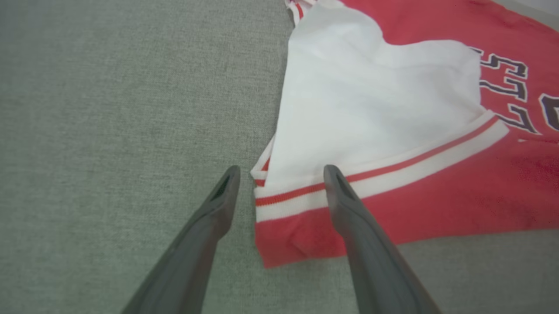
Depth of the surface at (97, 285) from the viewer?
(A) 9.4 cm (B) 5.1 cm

(A) 9.4 cm

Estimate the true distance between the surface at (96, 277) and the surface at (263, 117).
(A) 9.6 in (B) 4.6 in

(B) 4.6 in

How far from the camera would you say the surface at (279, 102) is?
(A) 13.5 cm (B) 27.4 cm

(A) 13.5 cm

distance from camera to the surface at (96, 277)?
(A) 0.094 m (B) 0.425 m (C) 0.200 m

(A) 0.094 m

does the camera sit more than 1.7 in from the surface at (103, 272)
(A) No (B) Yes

(B) Yes

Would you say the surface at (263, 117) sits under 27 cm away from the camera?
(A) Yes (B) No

(A) Yes

